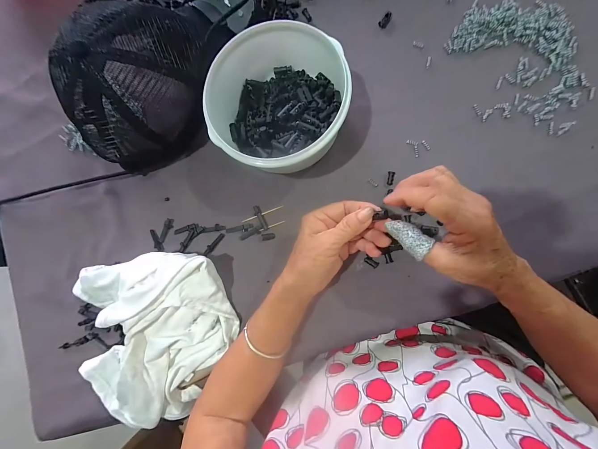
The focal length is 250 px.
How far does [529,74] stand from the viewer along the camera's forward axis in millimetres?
303

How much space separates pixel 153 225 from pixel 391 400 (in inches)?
14.11

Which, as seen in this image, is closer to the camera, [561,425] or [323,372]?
[561,425]

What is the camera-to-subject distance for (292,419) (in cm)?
27.0

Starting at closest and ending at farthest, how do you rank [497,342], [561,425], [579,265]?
[561,425]
[579,265]
[497,342]

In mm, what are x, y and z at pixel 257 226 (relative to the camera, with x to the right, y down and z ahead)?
(-55, 3, 341)

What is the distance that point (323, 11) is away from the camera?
362 millimetres

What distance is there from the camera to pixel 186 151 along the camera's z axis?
14.45 inches

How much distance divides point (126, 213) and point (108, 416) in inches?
11.14

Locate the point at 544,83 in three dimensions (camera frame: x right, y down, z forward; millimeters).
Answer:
(290, -166, 300)

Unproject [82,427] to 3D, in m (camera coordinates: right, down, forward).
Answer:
(-0.300, 0.282, 0.352)

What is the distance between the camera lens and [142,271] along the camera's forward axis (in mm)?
308

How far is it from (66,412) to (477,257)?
1.810ft

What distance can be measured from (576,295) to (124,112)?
715mm

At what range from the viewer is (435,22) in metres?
0.33

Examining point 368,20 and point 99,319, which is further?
point 368,20

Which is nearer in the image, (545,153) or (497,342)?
(545,153)

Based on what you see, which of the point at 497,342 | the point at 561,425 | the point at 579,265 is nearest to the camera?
the point at 561,425

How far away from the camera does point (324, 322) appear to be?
32.3 centimetres

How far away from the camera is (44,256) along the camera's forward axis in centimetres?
38.7

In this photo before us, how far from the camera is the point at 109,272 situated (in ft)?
1.06

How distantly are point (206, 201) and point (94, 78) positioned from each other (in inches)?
6.78

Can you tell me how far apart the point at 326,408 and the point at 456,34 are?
1.495 feet
